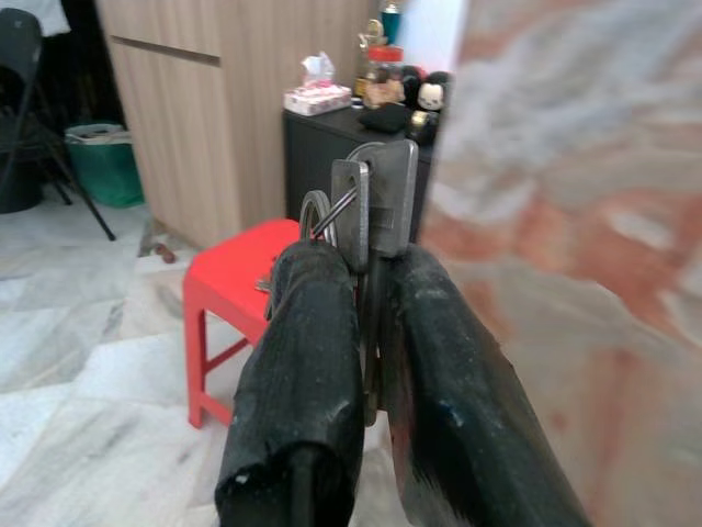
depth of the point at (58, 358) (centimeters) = 118.8
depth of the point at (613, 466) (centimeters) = 25.0
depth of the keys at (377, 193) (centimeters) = 8.8
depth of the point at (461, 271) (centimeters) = 26.8
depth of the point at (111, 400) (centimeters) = 108.4
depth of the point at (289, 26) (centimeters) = 114.3
